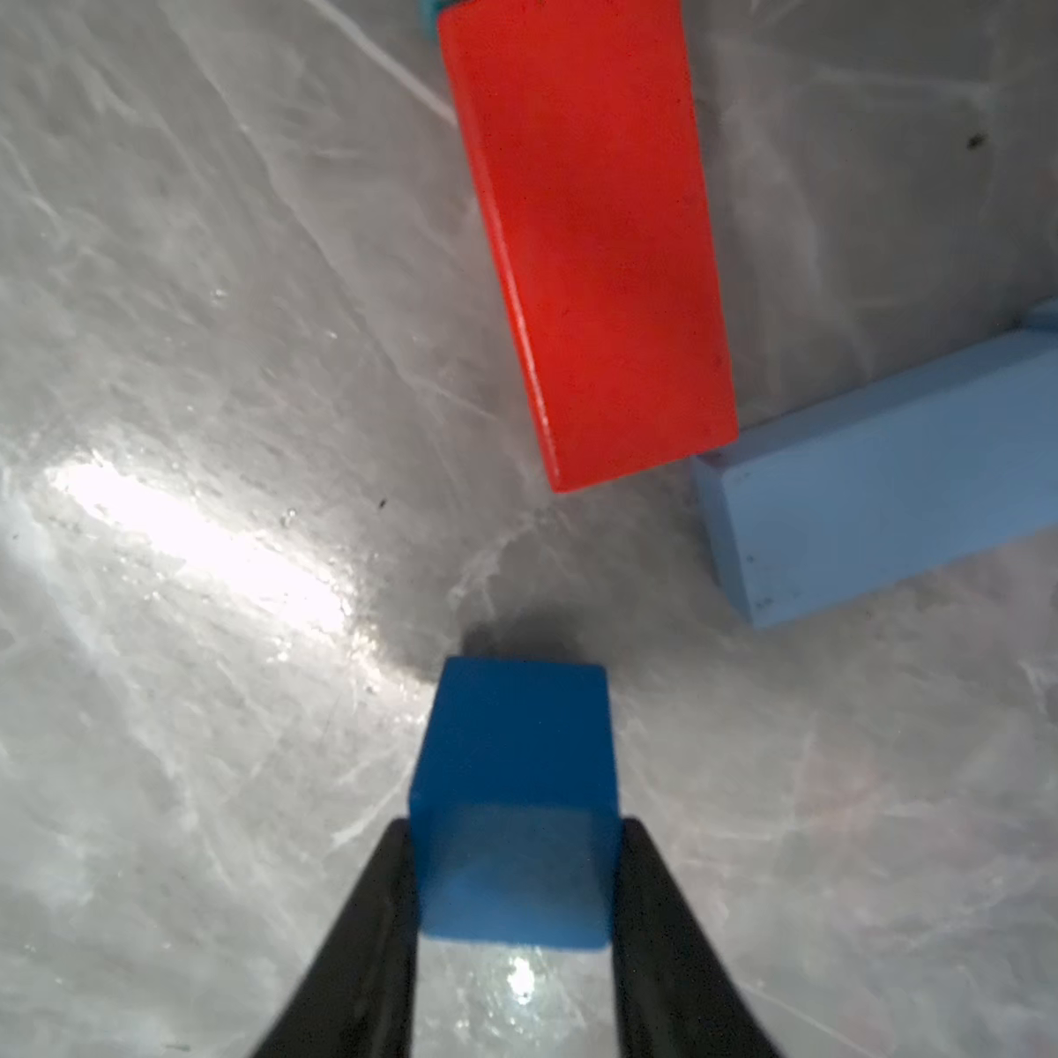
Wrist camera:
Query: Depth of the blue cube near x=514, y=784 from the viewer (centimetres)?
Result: Roughly 8.7 centimetres from the viewpoint.
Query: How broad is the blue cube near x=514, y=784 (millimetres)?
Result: Somewhere near 30 millimetres.
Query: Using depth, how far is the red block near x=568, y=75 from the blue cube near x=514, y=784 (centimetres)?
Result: Looks like 8.9 centimetres.
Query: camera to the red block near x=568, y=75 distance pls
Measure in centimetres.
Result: It's roughly 7.4 centimetres from the lens.
